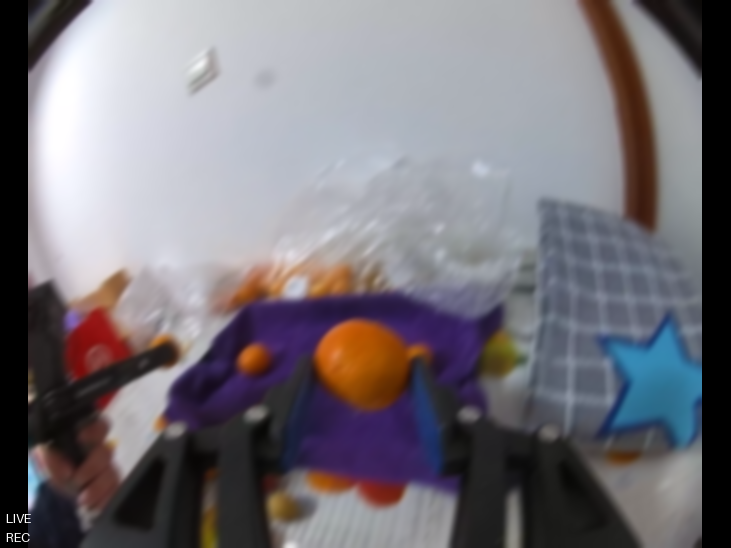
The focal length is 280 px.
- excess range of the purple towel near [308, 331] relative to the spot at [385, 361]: 0.26 m
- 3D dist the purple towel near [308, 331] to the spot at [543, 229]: 0.35 m
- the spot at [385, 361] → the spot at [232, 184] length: 0.56 m
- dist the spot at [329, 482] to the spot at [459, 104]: 0.52 m
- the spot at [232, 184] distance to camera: 0.53 m
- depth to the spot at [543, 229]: 0.30 m
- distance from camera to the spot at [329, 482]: 0.17 m
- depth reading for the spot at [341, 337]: 0.11 m
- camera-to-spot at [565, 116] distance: 0.32 m
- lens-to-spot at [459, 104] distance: 0.37 m
